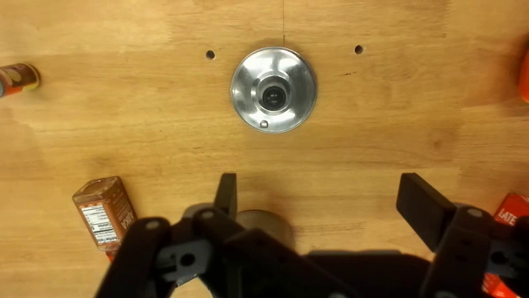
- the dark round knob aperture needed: 2.5 centimeters.
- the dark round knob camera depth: 31.9 centimeters.
